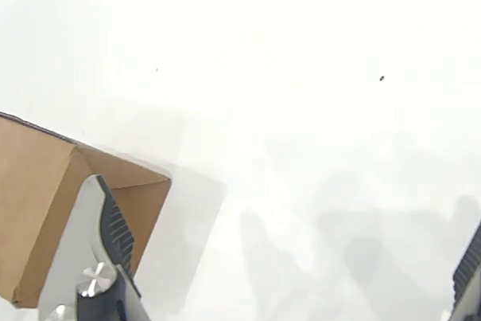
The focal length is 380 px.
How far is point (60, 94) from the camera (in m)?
0.322
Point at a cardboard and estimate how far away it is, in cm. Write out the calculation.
Location: (3, 216)
Edge pixels: (11, 302), (77, 143)
Size in the image = √((77 − 11)² + (302 − 143)²) = 172 px
True size ≈ 8.0 cm
Distance = focal length × true size ÷ size in the image = 380 × 8.0 ÷ 172 = 17.7 cm
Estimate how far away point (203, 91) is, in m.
0.273
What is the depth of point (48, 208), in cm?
17.5
